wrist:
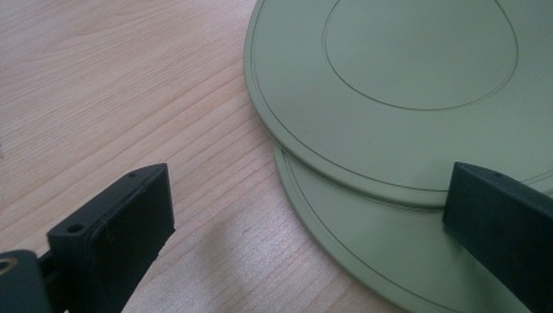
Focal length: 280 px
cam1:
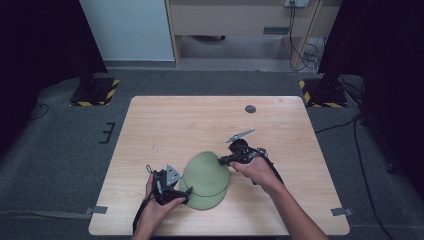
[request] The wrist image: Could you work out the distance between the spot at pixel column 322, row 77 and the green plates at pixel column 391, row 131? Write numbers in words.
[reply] four centimetres
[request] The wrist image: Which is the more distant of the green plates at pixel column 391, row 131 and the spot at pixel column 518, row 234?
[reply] the green plates at pixel column 391, row 131
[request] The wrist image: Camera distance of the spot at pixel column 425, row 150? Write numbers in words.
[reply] ten centimetres
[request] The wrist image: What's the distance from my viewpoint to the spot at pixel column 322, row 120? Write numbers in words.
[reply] eleven centimetres
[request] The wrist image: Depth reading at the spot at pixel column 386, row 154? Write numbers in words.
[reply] ten centimetres
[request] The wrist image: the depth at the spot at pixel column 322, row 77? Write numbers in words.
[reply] twelve centimetres
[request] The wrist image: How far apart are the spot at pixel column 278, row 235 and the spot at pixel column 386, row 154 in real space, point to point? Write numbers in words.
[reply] five centimetres
